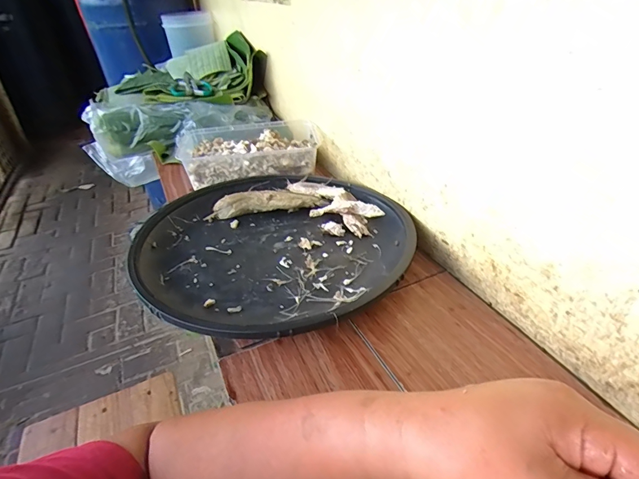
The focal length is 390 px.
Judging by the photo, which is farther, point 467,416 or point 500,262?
point 500,262

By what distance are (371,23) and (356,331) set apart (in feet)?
1.34

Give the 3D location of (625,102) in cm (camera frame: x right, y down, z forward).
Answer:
(22.2, -10.0, 28.2)

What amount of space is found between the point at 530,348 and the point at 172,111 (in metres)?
0.86

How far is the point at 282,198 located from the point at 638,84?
438mm

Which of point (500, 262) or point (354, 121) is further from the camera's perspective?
point (354, 121)

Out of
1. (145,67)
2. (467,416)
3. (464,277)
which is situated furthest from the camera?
(145,67)

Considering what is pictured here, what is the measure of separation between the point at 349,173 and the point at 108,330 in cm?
124.7

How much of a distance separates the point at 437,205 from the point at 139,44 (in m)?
1.22

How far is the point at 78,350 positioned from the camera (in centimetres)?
142.8

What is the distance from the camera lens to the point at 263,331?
1.246 ft

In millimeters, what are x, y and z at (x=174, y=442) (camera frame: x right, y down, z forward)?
(-103, 145, 277)

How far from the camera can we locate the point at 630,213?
29.6 centimetres

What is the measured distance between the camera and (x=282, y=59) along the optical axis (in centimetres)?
87.6

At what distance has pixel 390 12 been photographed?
1.589 feet

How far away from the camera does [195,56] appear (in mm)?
1064

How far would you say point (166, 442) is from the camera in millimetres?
282

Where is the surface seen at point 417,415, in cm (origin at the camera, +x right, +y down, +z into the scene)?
(4.9, 8.8, 19.5)

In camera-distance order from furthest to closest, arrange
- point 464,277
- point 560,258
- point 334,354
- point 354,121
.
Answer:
point 354,121
point 464,277
point 334,354
point 560,258

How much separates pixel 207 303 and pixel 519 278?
1.123 ft

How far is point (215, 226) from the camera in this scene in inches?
23.28

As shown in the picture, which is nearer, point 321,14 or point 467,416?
point 467,416

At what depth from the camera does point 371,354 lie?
1.364 feet
